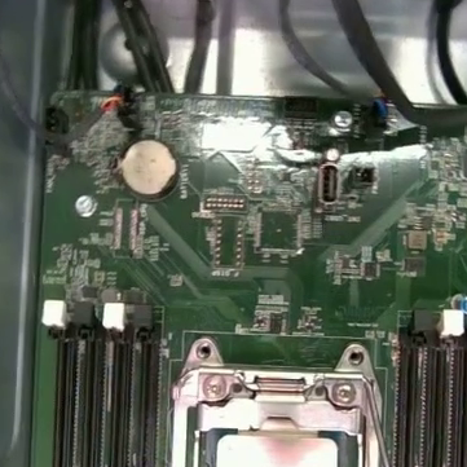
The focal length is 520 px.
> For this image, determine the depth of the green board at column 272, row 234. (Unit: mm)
around 191 mm
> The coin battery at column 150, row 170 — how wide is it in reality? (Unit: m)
around 0.022 m
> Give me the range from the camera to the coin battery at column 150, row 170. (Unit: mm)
around 185 mm
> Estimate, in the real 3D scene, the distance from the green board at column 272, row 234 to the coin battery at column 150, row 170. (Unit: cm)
around 5.0 cm
